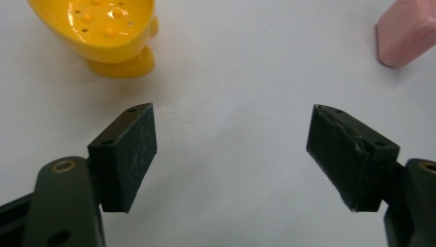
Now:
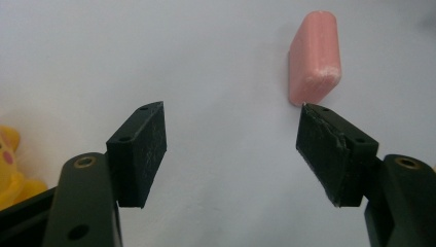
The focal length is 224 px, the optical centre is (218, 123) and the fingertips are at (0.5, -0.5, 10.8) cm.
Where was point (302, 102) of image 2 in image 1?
[397, 58]
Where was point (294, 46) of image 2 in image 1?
[390, 14]
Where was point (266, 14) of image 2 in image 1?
out of view
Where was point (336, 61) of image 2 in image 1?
out of view
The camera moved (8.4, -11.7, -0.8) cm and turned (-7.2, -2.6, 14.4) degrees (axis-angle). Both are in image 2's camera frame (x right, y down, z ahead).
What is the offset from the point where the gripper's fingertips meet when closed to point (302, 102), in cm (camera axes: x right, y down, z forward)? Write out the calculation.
Same point in image 1: (397, 58)
Lens distortion: small
Corrected for the turn = (397, 58) rotated by (7.2, 2.6, -14.4) degrees = (398, -26)
Disparity in y = -26 - 102 = -128 px
Pixels from centre = -26 - 123 = -149 px
Depth = (focal length * move down - pixels from centre * move ahead) / disparity = (224 * (-11.7) - (-149) * (-0.8)) / (-128) = (-2620.8 - 119.2) / (-128) = -2740 / (-128) = 21.4 cm
Right of the camera = (x - centre x) * depth / focal length = (302 - 218) * 21.4 / 224 = 8.0 cm
Down from the camera = (y - centre y) * depth / focal length = (102 - 123) * 21.4 / 224 = -2.0 cm
Offset = (right, down, depth) - fingertips = (8.0, -2.0, 21.4) - (0.5, -0.5, 10.8) = (7.5, -1.5, 10.6) cm
Between the fingers? no
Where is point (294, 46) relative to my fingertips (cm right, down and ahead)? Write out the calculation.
Same point in image 1: (390, 14)
Lens distortion: small
Corrected for the turn = (390, 14) rotated by (7.2, 2.6, -14.4) degrees = (382, -75)
Disparity in y = -75 - 46 = -121 px
Pixels from centre = -75 - 123 = -198 px
Depth = (focal length * move down - pixels from centre * move ahead) / disparity = (224 * (-11.7) - (-198) * (-0.8)) / (-121) = (-2620.8 - 158.4) / (-121) = -2779.2 / (-121) = 23.0 cm
Right of the camera = (x - centre x) * depth / focal length = (294 - 218) * 23.0 / 224 = 7.8 cm
Down from the camera = (y - centre y) * depth / focal length = (46 - 123) * 23.0 / 224 = -7.9 cm
Offset = (right, down, depth) - fingertips = (7.8, -7.9, 23.0) - (0.5, -0.5, 10.8) = (7.3, -7.4, 12.2) cm
Between the fingers? no
